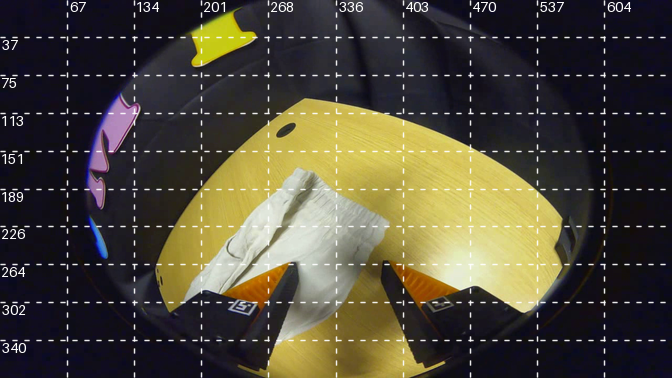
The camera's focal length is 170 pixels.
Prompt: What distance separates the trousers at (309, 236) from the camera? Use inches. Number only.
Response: 6.7

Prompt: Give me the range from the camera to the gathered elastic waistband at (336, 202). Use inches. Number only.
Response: 7.3

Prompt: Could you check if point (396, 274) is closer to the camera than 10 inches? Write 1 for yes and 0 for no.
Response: 1

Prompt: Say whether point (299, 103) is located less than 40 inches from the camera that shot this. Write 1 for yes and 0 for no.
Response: 1

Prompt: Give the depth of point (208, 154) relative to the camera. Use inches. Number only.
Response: 14.0

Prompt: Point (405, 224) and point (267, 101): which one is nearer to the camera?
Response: point (405, 224)

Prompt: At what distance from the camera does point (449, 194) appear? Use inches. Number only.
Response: 6.0

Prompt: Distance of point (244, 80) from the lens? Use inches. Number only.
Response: 10.7

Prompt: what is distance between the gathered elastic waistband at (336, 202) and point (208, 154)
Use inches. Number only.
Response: 16.6

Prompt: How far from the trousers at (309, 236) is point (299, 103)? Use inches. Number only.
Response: 17.4

